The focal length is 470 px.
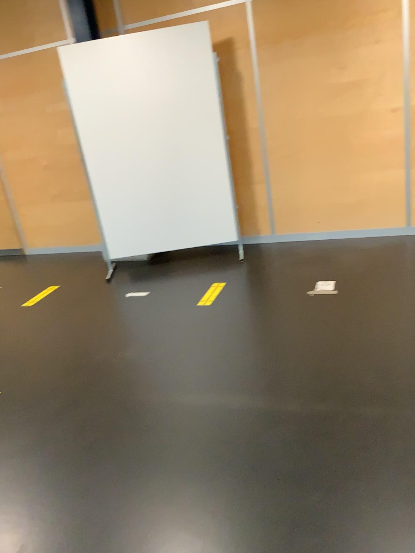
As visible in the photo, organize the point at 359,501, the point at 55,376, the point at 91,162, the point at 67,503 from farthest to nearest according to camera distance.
1. the point at 91,162
2. the point at 55,376
3. the point at 67,503
4. the point at 359,501

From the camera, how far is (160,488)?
1.87 meters

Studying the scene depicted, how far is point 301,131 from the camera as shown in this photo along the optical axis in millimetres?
4054

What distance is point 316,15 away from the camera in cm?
369

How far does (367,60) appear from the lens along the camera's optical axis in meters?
3.68

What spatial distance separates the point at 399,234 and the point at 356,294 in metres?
1.21

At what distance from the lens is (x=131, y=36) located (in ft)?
12.2

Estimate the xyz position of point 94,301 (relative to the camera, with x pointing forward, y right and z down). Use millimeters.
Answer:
(3826, -919, 198)

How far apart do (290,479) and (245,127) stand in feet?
10.4

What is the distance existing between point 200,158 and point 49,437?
8.53 feet

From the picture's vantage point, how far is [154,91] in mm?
3830

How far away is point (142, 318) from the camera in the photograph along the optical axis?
11.0ft

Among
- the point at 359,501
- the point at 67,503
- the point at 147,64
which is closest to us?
the point at 359,501

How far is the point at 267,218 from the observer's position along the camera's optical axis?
4.48 meters

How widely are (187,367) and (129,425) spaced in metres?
0.52

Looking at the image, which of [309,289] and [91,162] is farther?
[91,162]

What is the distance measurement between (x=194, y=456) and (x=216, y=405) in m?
0.35

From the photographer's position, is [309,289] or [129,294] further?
[129,294]

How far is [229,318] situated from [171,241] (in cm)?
140

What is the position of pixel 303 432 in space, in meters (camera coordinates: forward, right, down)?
(2.04, 0.41, 0.67)

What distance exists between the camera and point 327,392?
7.45 feet

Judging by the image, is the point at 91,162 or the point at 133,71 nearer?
the point at 133,71

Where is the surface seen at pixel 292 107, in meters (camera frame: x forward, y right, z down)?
(4.00, 0.72, -1.44)
